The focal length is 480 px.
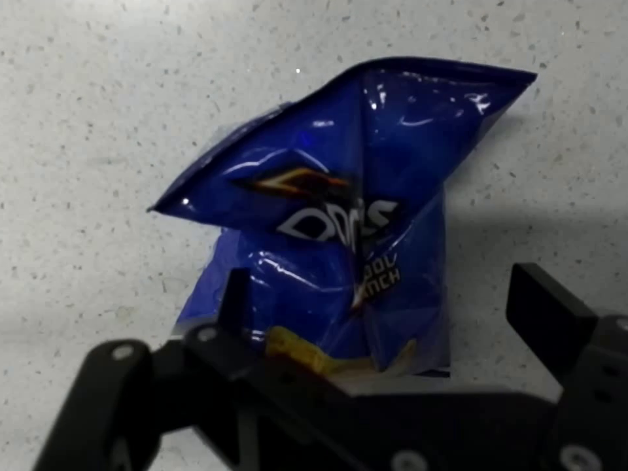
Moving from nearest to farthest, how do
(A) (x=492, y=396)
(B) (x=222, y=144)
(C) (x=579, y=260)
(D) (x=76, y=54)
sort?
(A) (x=492, y=396) → (B) (x=222, y=144) → (D) (x=76, y=54) → (C) (x=579, y=260)

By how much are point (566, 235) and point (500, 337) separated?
56 mm

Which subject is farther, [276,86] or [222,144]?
[276,86]

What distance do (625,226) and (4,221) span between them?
278mm

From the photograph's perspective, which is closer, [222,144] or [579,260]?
[222,144]

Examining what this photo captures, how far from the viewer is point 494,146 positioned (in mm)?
213

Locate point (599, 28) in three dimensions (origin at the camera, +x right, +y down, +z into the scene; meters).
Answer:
(0.116, -0.085, 0.203)

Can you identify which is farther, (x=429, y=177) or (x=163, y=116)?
(x=163, y=116)

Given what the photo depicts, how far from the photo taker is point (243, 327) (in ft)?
0.424

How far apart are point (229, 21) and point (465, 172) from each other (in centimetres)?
11.9

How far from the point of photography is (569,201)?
221 mm

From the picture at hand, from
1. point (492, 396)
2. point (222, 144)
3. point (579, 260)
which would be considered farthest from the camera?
point (579, 260)

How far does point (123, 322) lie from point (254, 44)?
5.43 inches

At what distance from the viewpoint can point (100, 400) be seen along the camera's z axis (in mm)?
91

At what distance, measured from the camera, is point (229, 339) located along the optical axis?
0.113m

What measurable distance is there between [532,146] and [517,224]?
0.035 meters

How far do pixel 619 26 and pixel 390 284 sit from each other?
146 mm

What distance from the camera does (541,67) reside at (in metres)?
0.206

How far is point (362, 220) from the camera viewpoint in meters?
0.152

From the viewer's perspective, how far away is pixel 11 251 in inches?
8.29

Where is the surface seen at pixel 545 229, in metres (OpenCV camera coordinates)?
(0.104, -0.002, 0.223)

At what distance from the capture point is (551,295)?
138 millimetres

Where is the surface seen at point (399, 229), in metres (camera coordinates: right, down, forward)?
(0.029, -0.002, 0.167)
